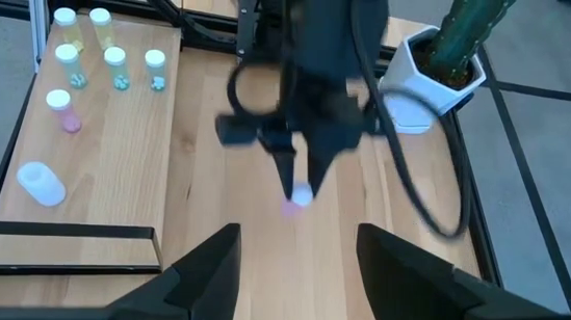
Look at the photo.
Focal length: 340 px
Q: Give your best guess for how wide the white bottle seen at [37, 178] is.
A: 3.5 centimeters.
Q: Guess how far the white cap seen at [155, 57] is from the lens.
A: 48.2 centimeters.
